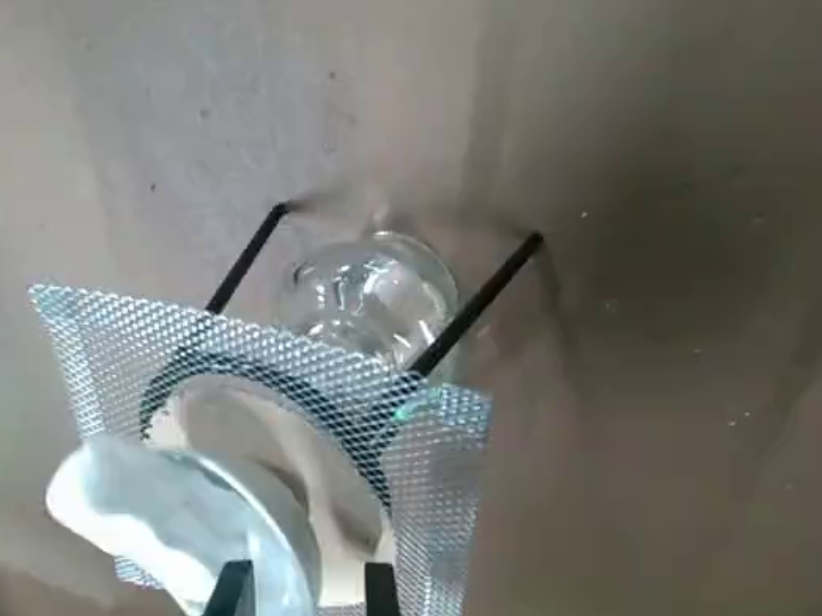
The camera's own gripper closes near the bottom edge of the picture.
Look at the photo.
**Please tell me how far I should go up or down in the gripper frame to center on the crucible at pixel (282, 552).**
up 0.4 inches

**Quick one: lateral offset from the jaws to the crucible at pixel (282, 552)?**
left 0.3 inches

